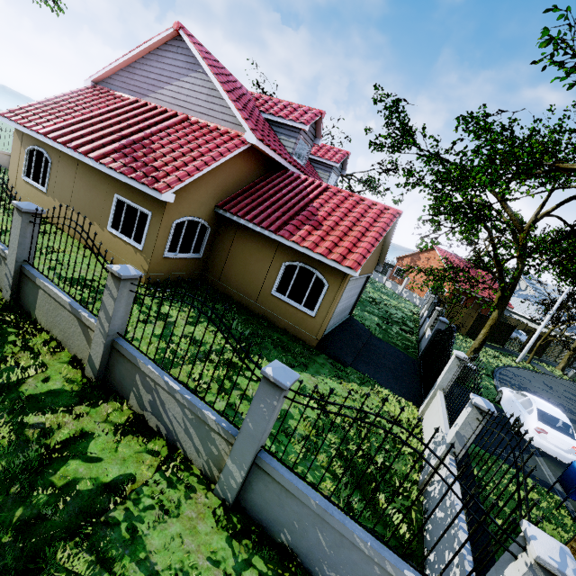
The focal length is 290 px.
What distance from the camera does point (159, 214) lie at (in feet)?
32.0

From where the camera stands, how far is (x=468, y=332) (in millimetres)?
26672

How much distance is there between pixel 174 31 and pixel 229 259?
10.0 m

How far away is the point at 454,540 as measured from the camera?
4.39 metres

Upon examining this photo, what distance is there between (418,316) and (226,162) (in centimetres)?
2320

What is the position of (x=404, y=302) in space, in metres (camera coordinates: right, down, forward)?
(12.18, 1.55, 30.11)

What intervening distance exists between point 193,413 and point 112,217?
920cm

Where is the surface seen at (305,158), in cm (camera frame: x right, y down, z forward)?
(98, -722, 1611)

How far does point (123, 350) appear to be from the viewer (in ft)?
17.2

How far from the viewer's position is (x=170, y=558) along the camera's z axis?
3.53 metres

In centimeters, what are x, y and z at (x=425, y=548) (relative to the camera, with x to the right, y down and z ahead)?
(236, 447, 495)

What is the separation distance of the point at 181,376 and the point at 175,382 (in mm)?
1842

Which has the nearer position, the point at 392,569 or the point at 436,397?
the point at 392,569

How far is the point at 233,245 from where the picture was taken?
12.1m

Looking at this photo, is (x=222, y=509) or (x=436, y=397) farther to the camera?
(x=436, y=397)

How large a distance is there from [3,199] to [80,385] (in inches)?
487

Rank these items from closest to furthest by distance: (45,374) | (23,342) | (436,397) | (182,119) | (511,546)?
(511,546)
(45,374)
(23,342)
(436,397)
(182,119)

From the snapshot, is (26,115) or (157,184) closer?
(157,184)

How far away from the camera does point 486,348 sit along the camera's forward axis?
25.4 meters

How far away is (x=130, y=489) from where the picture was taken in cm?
409

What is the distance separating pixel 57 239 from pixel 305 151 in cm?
1233

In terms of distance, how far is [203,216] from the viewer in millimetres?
11391

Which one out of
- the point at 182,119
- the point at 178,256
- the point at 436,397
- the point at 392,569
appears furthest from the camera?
the point at 182,119
